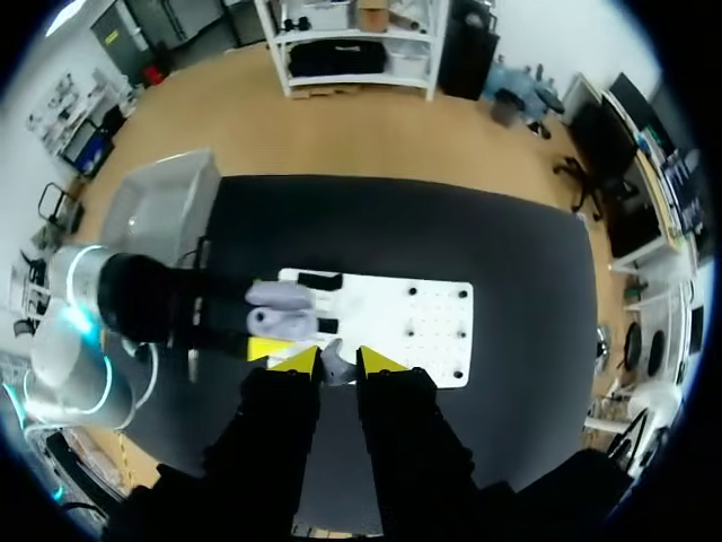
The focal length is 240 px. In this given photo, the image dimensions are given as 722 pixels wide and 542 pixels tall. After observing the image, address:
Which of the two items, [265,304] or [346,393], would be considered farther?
[346,393]

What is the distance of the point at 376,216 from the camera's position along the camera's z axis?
38.1 centimetres

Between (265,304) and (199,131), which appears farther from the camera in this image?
(199,131)

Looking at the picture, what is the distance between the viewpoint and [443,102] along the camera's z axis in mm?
1474

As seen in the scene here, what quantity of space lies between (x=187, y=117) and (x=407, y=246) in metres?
2.579

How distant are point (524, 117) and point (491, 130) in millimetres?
501

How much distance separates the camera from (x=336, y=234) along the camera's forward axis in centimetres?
37.6

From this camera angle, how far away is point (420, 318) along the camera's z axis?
325mm

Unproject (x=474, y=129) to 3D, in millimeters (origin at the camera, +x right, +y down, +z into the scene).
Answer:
(934, -987, 1376)

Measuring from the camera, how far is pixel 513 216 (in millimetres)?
367

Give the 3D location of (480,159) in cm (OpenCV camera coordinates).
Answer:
(87.2, -68.1, 129.1)

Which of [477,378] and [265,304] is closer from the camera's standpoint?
[265,304]

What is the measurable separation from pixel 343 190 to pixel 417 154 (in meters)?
1.164

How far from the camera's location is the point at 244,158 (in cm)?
140.8

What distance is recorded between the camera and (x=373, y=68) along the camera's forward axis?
134.4cm

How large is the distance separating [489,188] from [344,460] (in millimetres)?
1504

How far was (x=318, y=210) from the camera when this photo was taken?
39.1cm

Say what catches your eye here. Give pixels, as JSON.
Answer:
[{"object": "small pale earbud", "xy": [334, 368]}]
